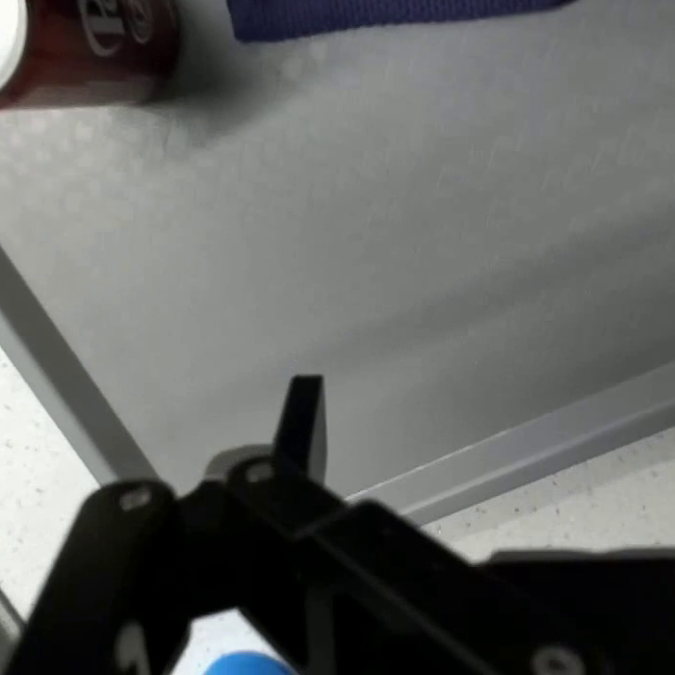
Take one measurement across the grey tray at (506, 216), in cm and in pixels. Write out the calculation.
Real span ≈ 21.5 cm
Edges: (424, 26), (424, 518)
Span in pixels = 518 − 26 = 492 px
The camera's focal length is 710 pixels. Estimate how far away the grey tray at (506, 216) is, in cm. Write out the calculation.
Distance from the camera = focal length × real span / span in pixels = 710 × 21.5 / 492 = 31.0 cm
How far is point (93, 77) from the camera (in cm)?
23.0
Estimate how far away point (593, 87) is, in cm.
27.4
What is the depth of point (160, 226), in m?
0.312
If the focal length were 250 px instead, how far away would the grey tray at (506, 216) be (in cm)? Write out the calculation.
Distance from the camera = focal length × real span / span in pixels = 250 × 21.5 / 492 = 10.9 cm
